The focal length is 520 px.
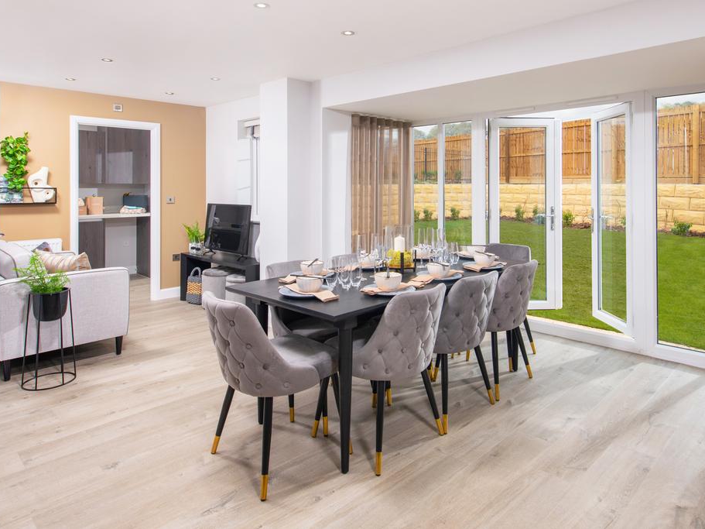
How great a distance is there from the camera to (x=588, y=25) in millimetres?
3218

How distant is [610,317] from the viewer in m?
4.70

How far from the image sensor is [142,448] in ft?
8.78

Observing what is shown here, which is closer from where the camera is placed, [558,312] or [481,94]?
[481,94]

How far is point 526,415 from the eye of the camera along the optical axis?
307 cm

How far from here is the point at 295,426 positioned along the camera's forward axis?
2.93m

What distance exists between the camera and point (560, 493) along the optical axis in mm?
2260

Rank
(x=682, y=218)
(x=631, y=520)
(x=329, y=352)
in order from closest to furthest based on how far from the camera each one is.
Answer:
(x=631, y=520), (x=329, y=352), (x=682, y=218)

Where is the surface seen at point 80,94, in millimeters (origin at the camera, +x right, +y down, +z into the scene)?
(-3005, -1869, 5705)

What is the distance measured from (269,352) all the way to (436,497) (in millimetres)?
958

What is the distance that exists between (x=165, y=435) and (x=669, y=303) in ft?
13.1

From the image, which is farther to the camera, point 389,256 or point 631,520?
point 389,256

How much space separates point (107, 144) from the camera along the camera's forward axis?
754 cm

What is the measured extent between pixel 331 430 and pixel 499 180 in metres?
3.32

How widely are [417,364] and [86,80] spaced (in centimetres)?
460

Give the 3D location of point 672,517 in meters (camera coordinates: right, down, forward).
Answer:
(1.29, 1.02, 2.09)

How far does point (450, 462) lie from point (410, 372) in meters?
0.48

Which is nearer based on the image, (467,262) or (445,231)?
(467,262)

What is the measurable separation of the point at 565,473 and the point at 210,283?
4397 millimetres

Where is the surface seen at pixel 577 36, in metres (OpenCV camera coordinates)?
(1.42, -1.44, 3.27)

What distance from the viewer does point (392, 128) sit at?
18.6 ft

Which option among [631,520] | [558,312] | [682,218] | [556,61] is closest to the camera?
[631,520]

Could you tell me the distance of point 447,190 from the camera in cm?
557
